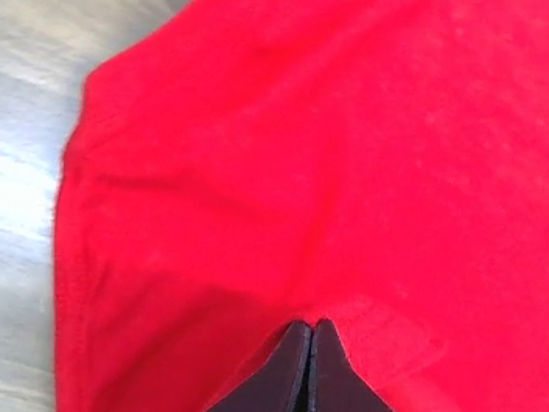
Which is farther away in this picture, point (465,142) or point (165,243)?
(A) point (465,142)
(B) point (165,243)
A
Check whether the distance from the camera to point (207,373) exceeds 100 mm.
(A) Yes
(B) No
A
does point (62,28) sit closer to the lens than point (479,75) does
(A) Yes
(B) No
A
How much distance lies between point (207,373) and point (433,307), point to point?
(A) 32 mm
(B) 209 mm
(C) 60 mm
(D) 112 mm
D
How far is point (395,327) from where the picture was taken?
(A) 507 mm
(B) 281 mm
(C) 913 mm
B
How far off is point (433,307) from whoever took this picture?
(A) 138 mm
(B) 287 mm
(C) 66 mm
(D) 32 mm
B
